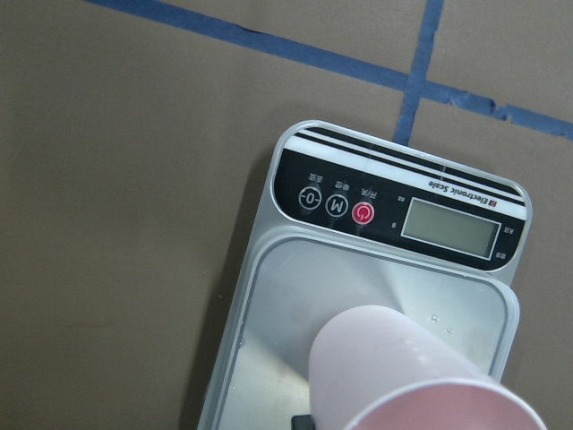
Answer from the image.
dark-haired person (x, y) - Not visible
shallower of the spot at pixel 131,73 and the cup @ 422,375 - The cup @ 422,375
